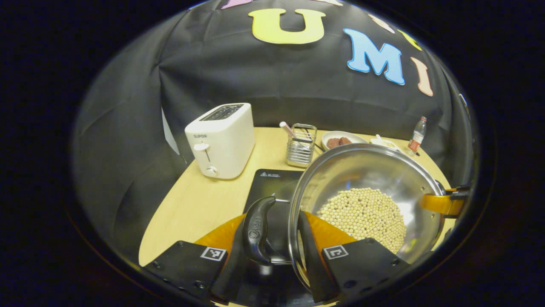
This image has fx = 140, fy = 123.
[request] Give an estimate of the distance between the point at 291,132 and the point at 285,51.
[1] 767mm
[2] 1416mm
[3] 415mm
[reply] 3
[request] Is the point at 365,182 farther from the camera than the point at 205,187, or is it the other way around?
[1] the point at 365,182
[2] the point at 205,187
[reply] 2
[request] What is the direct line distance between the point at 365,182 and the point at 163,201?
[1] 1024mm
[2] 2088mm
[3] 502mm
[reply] 3
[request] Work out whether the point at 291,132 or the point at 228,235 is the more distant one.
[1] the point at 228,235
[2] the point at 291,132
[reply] 2
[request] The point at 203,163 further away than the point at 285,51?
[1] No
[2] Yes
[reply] 1
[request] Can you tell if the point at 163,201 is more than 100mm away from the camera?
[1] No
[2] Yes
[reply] 2
